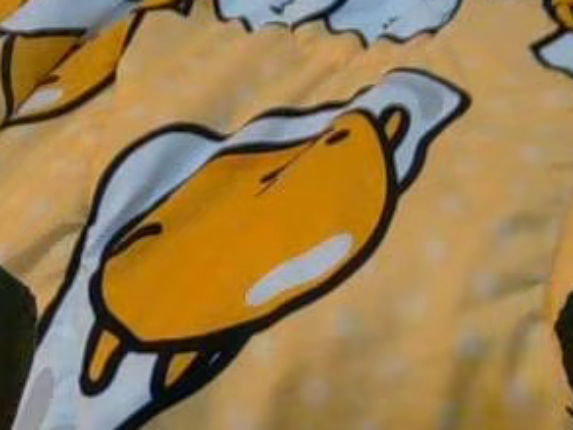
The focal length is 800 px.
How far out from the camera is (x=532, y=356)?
299mm

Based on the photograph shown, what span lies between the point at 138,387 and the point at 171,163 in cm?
11.8

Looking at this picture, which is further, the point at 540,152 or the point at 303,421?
the point at 540,152

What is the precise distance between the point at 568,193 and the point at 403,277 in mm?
93

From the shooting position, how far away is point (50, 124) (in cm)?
39.7

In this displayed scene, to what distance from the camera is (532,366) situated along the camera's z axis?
298 mm

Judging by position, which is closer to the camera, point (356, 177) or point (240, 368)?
point (240, 368)

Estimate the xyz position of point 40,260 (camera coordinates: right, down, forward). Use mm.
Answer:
(-103, 19, 328)

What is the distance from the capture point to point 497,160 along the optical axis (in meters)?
0.362

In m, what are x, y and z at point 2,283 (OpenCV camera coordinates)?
(-0.035, 0.009, 0.097)

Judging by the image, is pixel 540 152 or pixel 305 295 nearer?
pixel 305 295

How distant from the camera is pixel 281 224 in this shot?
0.334 meters

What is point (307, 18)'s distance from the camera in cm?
47.8

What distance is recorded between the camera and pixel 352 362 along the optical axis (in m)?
0.286

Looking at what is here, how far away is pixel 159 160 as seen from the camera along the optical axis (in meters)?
0.365

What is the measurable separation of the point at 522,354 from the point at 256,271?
0.105m

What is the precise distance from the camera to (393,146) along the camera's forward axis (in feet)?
1.203

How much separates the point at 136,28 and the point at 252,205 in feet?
0.563

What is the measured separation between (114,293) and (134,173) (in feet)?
0.211

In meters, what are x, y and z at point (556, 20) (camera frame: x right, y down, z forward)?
(0.153, -0.109, 0.463)

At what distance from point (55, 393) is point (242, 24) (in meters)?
0.264
